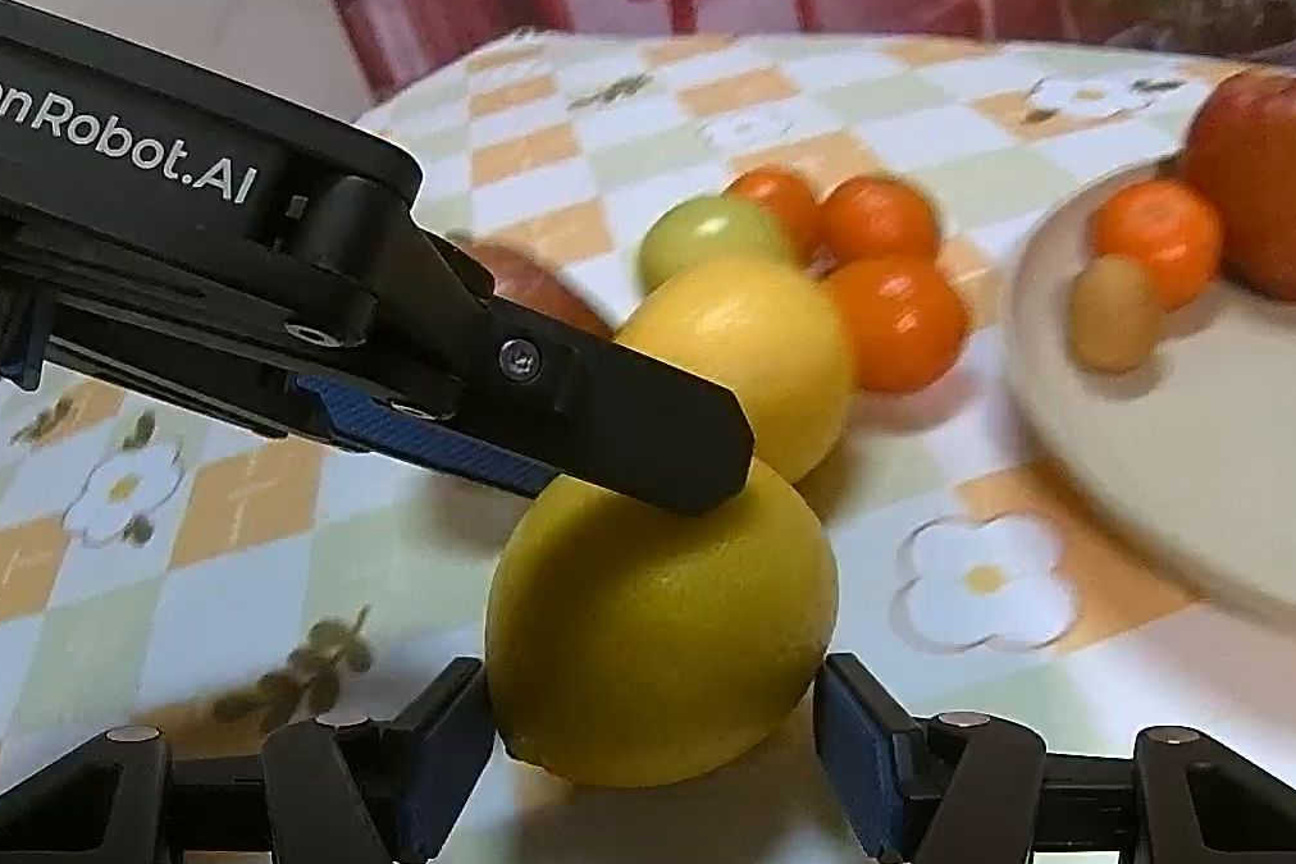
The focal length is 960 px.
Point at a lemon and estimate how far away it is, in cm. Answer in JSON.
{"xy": [644, 639], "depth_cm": 12.3}
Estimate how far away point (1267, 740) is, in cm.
14.4
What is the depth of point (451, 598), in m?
0.231
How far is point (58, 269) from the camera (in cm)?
8.7
